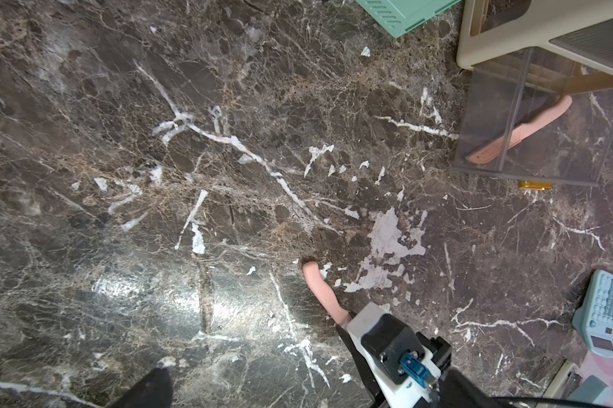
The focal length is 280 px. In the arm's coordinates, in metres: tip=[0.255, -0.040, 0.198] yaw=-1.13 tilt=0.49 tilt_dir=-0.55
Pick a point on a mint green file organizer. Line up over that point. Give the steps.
Mint green file organizer: at (402, 4)
Where the gripper would land: (223, 245)
Error right in the picture ≈ 0.155 m
Error up in the picture ≈ 0.197 m
Picture right, in the arm's axes = (cos(yaw), sin(yaw)) = (cos(-1.13), sin(-1.13)) = (0.427, -0.904)
Picture up, in the arm's axes = (-sin(yaw), cos(yaw)) = (0.904, 0.427)
Move = error right × picture right + error up × picture up = 0.155 × (0.427, -0.904) + 0.197 × (0.904, 0.427) = (0.244, -0.056) m
Goal = tip + move = (0.255, -0.040) + (0.244, -0.056) = (0.499, -0.096) m
Distance to move = √(0.244² + (-0.056)²) = 0.250 m
Lined up already (within 0.02 m)? 0.250 ≥ 0.02, so no
